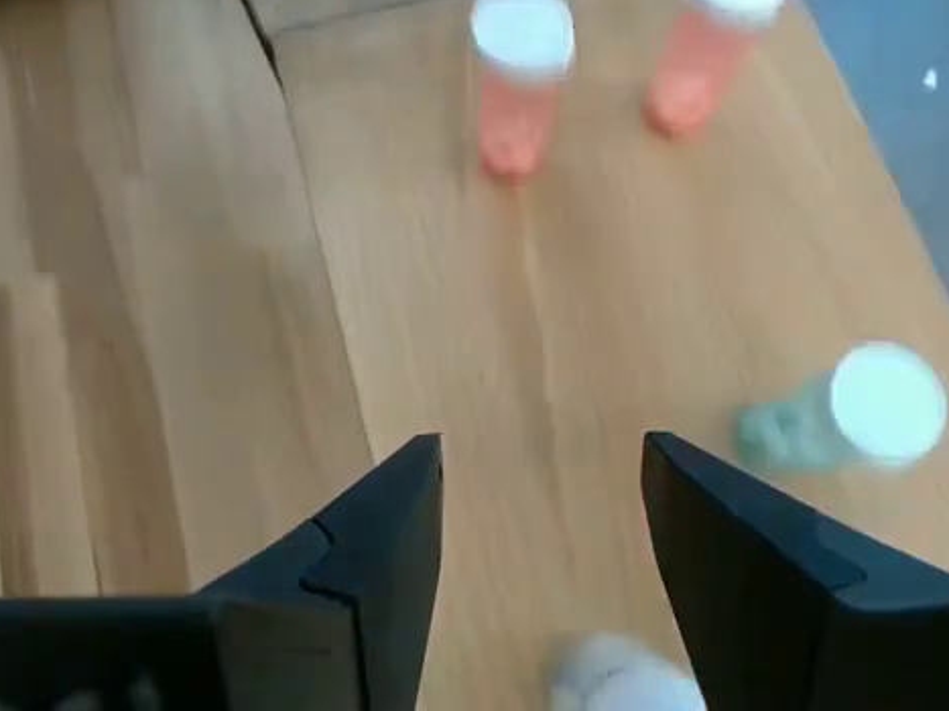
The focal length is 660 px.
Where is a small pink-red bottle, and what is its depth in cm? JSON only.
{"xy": [728, 11], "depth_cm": 17.1}
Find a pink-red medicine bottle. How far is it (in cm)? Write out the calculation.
Pixel: (521, 21)
Edges: (480, 82), (565, 76)
Apparent size = √((565 − 480)² + (82 − 76)²) = 85 px
Physical size ≈ 2.3 cm
Distance from the camera = focal length × physical size / apparent size = 660 × 2.3 / 85 = 17.9 cm
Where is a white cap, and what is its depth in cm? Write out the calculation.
Pixel: (887, 386)
Edges: (843, 359), (931, 446)
Apparent size = √((931 − 843)² + (446 − 359)²) = 124 px
Physical size ≈ 2.6 cm
Distance from the camera = focal length × physical size / apparent size = 660 × 2.6 / 124 = 13.8 cm
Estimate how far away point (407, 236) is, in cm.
21.7
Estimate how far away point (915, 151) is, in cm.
138.8
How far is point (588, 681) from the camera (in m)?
0.184
